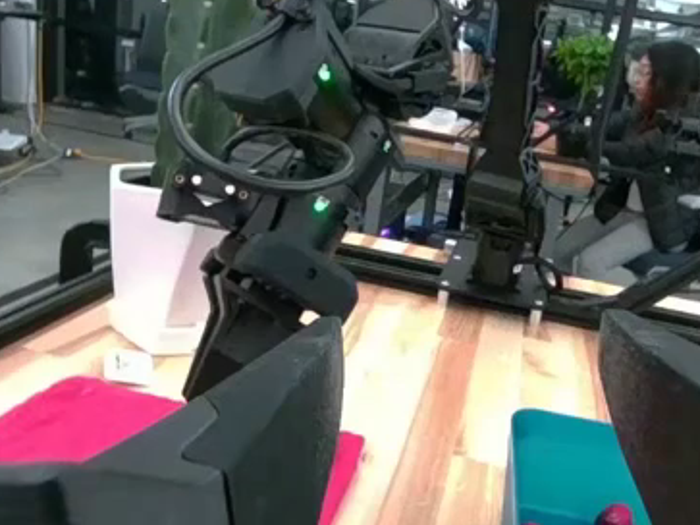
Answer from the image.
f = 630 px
What depth does the camera see the white pot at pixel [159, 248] at?
About 49.5 cm
Where is the red cloth at pixel [85, 412] vertically relative to where my hand is pointing, in the wrist camera image?
Down: 20.6 cm
What's the left-right separation from the fingertips to the red cloth at pixel [85, 412]?
Left: 23.4 cm
